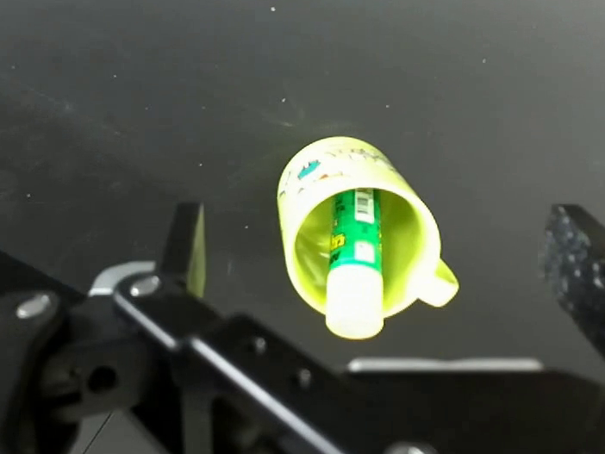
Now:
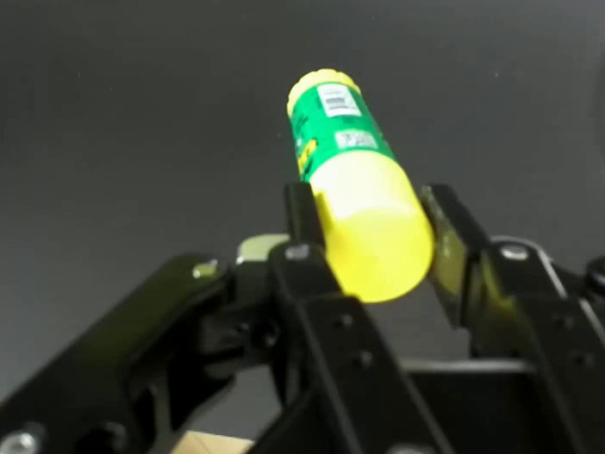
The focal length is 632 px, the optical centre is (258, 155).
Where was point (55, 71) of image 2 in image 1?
hidden
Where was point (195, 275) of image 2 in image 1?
on the gripper
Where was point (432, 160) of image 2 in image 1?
hidden
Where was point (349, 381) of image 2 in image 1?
on the gripper
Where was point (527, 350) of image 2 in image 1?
on the gripper
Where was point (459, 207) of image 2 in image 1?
on the gripper
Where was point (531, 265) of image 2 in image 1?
on the gripper
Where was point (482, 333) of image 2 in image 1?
on the gripper
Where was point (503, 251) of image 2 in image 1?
on the gripper
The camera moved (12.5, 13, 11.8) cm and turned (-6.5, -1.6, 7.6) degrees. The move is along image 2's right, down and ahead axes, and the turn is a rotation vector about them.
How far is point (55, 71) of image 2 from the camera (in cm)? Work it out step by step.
Same point in image 1: hidden, so can't triangulate
Depth ≈ 36.4 cm
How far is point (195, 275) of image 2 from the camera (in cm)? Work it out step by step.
Same point in image 1: it moves with the camera, so can't triangulate
Depth ≈ 11.7 cm
